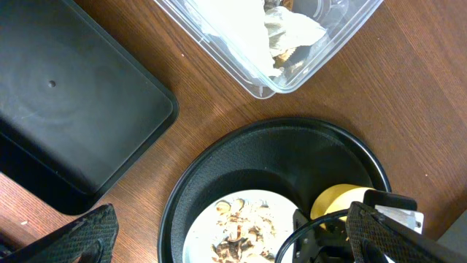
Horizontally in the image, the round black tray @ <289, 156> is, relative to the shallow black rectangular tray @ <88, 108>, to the right.
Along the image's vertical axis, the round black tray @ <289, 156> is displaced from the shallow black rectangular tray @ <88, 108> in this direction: down.
